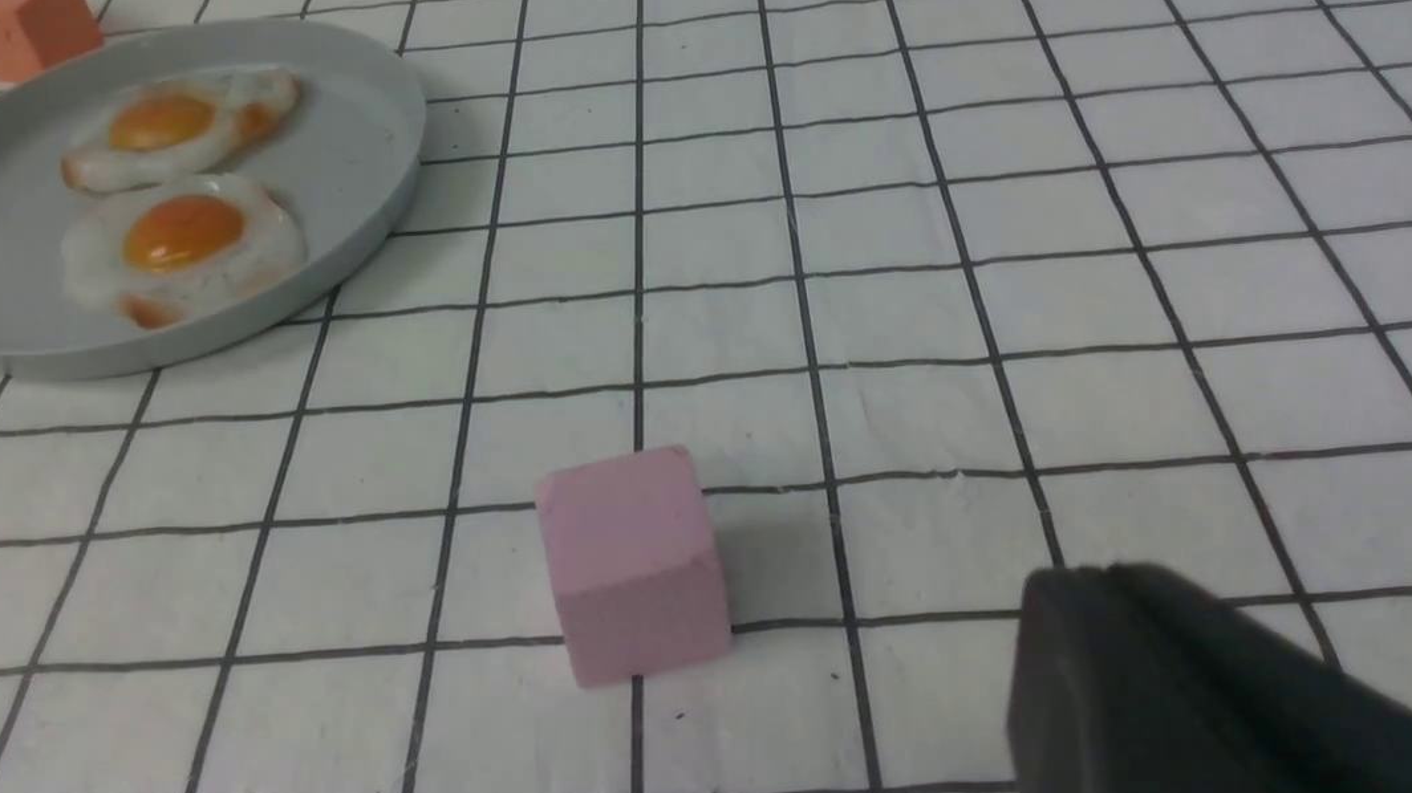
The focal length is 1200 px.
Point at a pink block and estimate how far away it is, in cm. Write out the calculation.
Location: (632, 558)
Opposite edges: (609, 459), (658, 673)
Apparent size = sqrt((658 - 609)**2 + (673 - 459)**2) = 220 px
Actual size ~ 4.7 cm
Depth = focal length * actual size / apparent size = 1200 * 4.7 / 220 = 25.6 cm
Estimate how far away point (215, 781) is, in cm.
26.0
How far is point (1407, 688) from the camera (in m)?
0.24
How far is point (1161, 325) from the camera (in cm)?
31.9
